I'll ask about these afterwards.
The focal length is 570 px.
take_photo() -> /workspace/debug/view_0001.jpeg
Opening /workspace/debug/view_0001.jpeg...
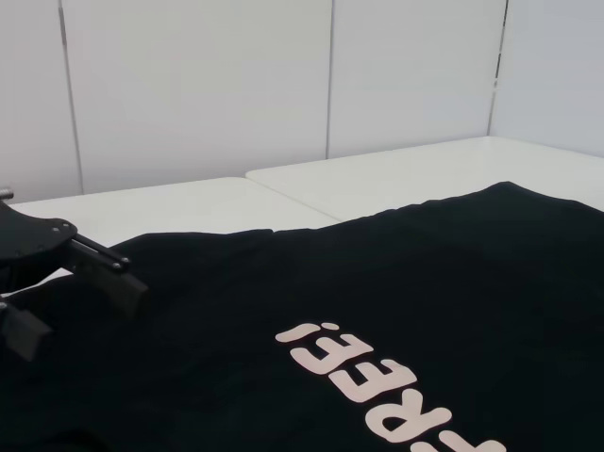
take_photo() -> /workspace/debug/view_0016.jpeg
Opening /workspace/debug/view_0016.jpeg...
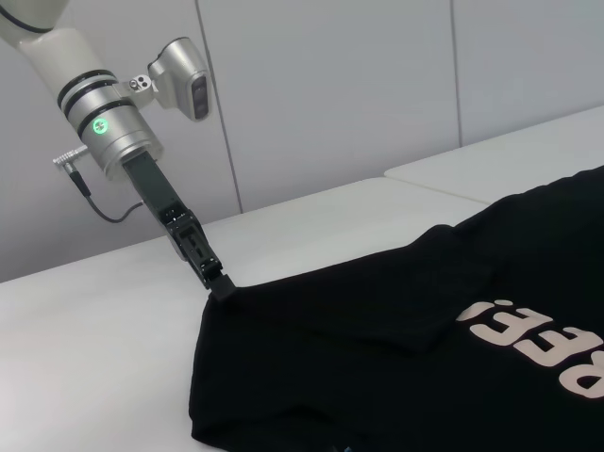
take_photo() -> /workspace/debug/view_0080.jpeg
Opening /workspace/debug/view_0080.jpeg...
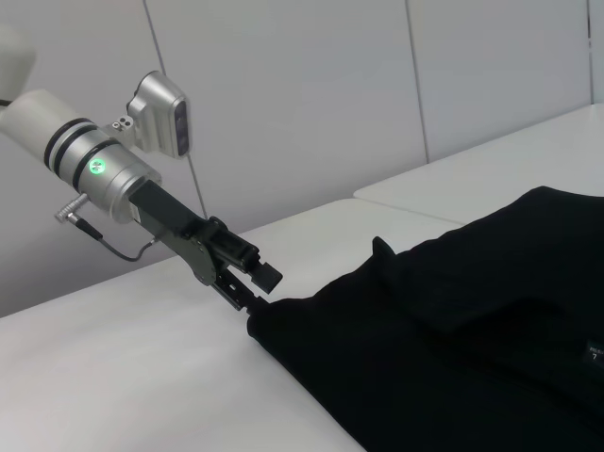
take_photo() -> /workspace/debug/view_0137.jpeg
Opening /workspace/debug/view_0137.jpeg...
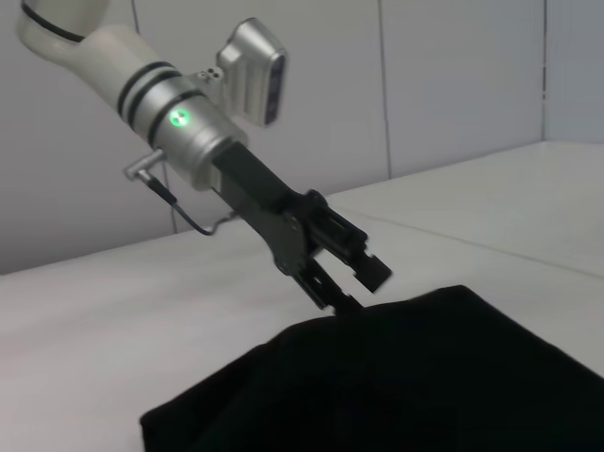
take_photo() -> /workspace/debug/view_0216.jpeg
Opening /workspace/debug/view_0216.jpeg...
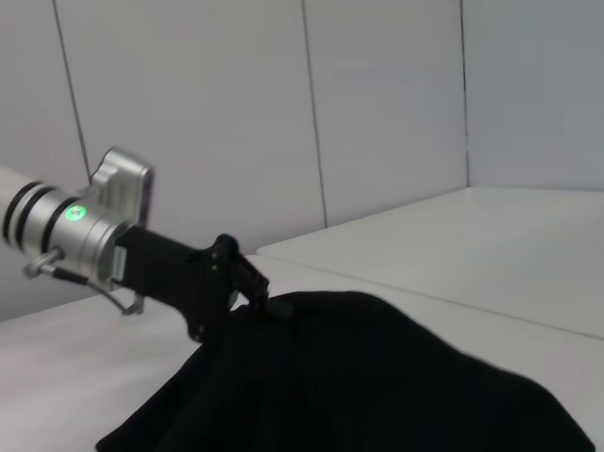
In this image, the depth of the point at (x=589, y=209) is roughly 967 millimeters.
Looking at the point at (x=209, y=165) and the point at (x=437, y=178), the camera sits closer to the point at (x=209, y=165).
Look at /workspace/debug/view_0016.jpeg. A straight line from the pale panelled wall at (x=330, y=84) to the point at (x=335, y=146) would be 95 millimeters long.
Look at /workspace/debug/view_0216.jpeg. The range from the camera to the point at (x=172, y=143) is 888 millimeters.
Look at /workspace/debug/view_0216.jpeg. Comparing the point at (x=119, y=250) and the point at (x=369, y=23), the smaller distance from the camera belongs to the point at (x=119, y=250).
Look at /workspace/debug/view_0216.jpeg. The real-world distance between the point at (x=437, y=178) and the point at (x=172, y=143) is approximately 593 millimeters.
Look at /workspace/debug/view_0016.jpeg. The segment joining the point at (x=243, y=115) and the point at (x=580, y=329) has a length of 574 millimeters.
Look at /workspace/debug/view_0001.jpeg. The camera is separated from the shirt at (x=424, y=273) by 537 millimeters.
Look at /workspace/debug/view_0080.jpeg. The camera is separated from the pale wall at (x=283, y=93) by 864 millimeters.
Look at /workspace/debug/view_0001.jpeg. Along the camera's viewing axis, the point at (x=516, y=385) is 374 millimeters out.
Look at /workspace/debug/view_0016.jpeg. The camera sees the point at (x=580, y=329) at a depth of 408 millimeters.
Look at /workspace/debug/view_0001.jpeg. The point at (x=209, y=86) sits 839 millimeters from the camera.
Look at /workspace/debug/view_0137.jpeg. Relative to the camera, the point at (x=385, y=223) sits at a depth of 764 millimeters.
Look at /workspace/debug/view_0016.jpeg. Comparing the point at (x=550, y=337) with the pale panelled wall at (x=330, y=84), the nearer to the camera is the point at (x=550, y=337).
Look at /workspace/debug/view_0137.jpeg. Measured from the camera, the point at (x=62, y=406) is 402 millimeters away.
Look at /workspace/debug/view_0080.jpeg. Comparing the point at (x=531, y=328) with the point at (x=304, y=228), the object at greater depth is the point at (x=304, y=228).
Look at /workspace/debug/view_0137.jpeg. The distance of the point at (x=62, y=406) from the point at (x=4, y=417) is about 40 millimeters.
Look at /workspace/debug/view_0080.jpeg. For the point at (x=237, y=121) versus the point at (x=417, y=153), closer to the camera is the point at (x=237, y=121).
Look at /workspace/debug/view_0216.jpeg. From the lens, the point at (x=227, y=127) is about 934 millimeters away.
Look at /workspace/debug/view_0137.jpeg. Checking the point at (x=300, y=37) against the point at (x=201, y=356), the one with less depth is the point at (x=201, y=356).
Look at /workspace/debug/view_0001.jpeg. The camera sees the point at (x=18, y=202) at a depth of 754 millimeters.
